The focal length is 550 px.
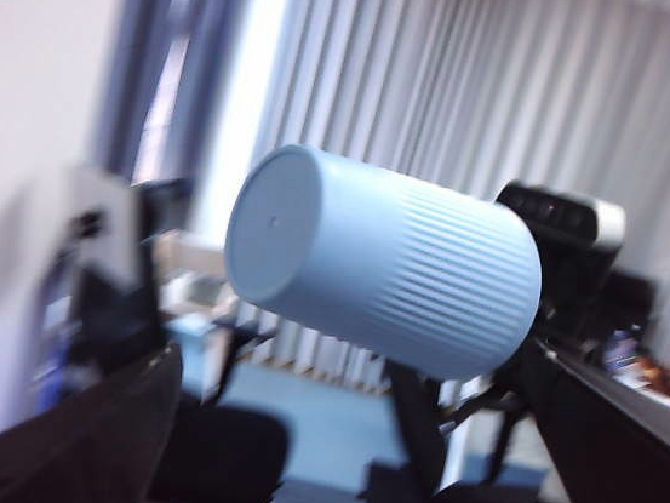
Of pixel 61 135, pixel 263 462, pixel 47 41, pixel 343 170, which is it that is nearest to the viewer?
pixel 343 170

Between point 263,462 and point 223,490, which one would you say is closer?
point 223,490

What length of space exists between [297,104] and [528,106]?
1287mm

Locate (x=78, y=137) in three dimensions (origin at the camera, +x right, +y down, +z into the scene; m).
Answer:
(-0.572, -0.254, 1.251)

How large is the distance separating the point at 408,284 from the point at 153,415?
0.09 m

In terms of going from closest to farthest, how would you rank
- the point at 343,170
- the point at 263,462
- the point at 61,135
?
1. the point at 343,170
2. the point at 61,135
3. the point at 263,462

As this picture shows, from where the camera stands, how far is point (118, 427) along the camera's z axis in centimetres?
10.3

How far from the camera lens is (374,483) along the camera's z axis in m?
1.79

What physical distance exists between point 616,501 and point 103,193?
1277 mm

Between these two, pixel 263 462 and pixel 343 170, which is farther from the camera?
pixel 263 462

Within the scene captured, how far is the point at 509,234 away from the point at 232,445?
1.73 metres

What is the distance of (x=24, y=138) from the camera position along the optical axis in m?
1.08

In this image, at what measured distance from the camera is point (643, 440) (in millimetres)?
87

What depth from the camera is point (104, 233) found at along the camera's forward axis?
1264 mm

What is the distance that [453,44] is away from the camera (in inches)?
117.36

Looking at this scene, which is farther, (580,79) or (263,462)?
(580,79)

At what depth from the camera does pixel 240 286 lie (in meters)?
0.20

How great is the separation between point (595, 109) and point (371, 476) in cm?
233.6

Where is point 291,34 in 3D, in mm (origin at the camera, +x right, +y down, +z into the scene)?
(-238, -1188, 3021)

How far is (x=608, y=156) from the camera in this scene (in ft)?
9.98

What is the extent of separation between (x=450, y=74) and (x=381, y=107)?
0.42 m

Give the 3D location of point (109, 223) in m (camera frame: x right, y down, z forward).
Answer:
(-0.499, -0.062, 1.241)

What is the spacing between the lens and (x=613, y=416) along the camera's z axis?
9.4 cm
